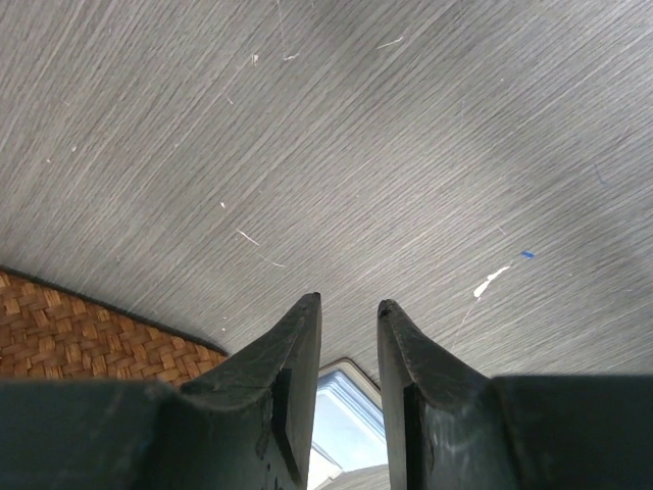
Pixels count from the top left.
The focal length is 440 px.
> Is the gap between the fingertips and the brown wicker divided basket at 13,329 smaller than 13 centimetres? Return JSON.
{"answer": false}
